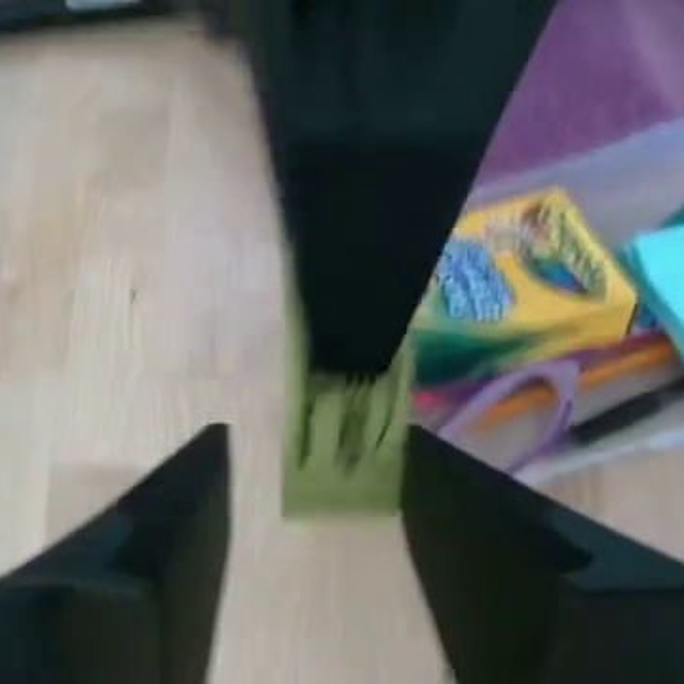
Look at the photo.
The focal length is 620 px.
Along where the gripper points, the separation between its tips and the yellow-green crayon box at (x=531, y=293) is one hundred fifty-five millimetres.
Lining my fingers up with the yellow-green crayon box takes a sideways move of one hundred four millimetres right.
